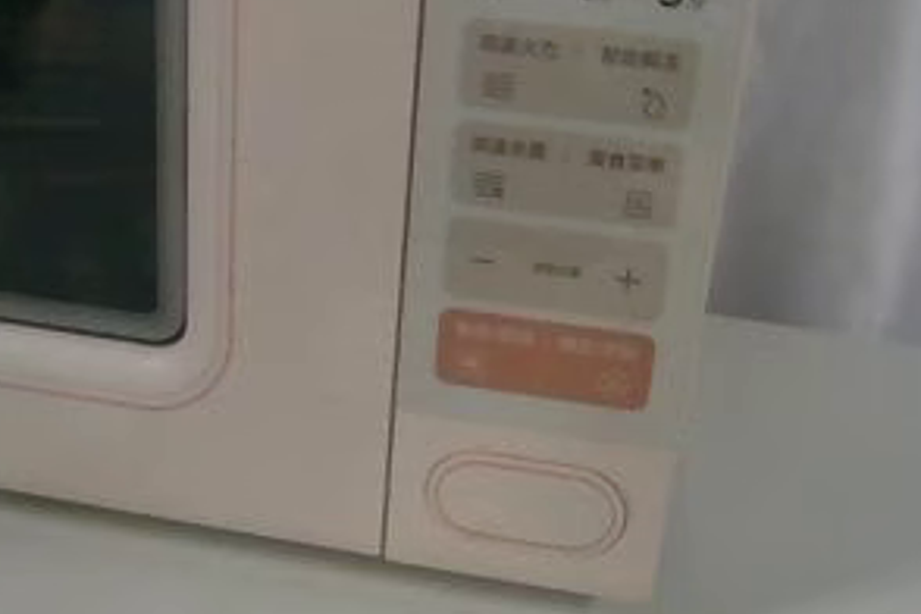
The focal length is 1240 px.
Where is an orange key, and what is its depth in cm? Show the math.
Pixel: (543, 358)
Edges: (436, 343), (650, 374)
Span in pixels = sqrt((650 - 436)^2 + (374 - 343)^2) = 216 px
Actual span: about 5.9 cm
Depth = focal length * actual span / span in pixels = 1240 * 5.9 / 216 = 33.9 cm
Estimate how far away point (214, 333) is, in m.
0.357
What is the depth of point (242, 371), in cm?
35.9
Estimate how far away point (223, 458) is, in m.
0.371
